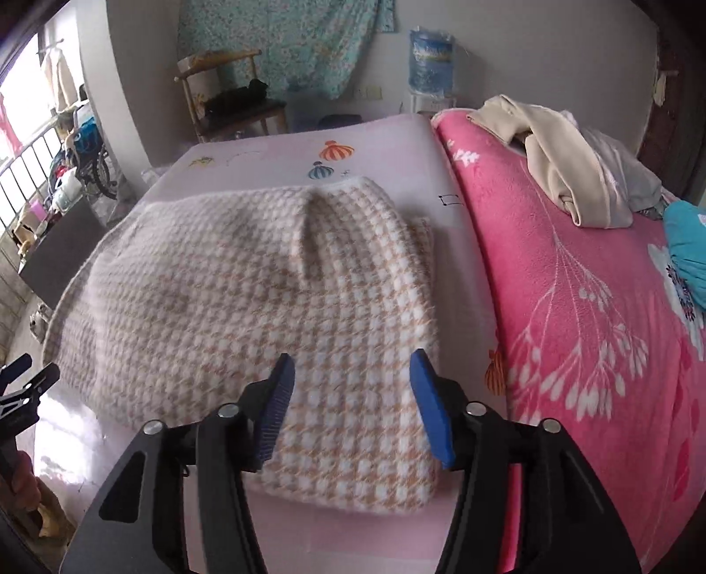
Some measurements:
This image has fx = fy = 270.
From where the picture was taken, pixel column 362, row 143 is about 427 mm away.
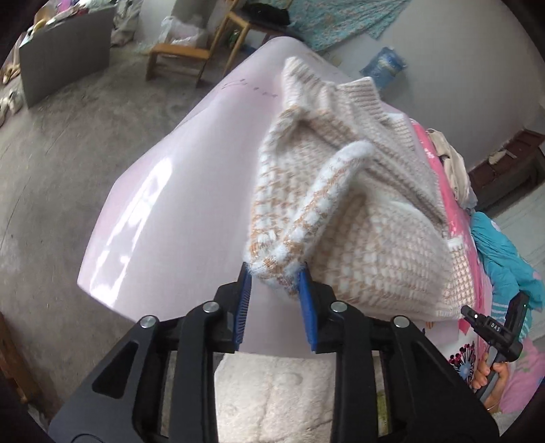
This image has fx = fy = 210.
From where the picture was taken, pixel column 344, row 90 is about 383 mm away.
